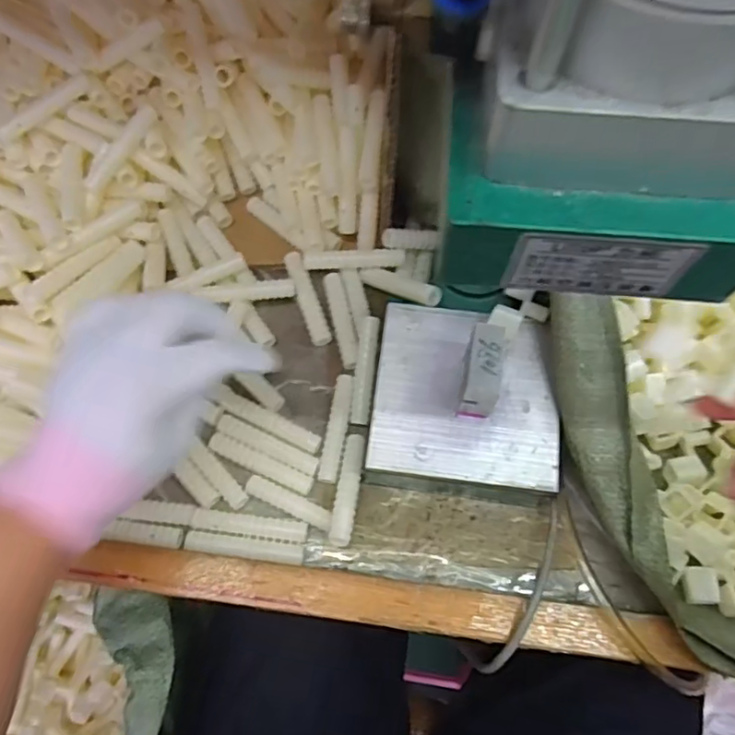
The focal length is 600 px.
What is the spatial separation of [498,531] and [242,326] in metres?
0.24

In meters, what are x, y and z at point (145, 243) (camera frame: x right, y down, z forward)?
(-0.175, -0.098, 0.473)

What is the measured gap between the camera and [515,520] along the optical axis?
0.42 metres

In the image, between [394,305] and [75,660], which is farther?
[75,660]

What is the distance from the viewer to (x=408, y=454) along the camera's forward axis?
0.39 metres

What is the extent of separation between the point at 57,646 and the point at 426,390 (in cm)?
57.5

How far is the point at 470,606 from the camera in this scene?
0.38 metres

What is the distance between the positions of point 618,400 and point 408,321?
0.14 meters

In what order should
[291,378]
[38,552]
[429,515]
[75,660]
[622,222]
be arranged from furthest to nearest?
[75,660], [291,378], [429,515], [38,552], [622,222]

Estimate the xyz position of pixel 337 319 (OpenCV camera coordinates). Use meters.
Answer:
(-0.024, -0.037, 0.467)

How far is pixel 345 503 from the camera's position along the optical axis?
401 mm

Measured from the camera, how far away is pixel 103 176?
1.469 ft

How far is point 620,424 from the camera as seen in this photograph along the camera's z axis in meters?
0.37

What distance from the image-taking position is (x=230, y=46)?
18.09 inches

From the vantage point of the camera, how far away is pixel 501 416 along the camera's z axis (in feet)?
1.30

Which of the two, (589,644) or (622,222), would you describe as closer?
(622,222)

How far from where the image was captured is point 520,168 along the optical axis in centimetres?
15.9

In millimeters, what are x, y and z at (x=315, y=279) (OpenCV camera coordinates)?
(-41, -70, 479)

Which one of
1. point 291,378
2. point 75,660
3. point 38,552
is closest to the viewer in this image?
point 38,552

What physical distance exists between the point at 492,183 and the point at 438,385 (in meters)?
0.25

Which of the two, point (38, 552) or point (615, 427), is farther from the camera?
point (615, 427)

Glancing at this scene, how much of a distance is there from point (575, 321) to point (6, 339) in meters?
0.39

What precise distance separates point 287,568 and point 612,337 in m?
0.25
